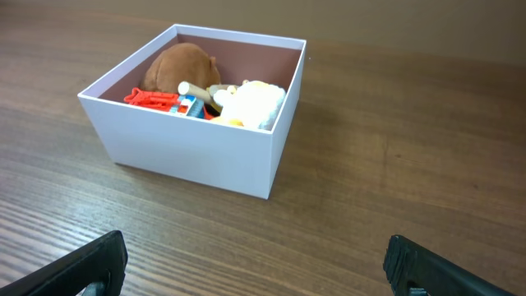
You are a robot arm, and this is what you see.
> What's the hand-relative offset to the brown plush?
Move the gripper 0.10m to the left, 0.03m up and 0.26m forward.
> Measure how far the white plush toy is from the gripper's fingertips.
Roughly 0.21m.
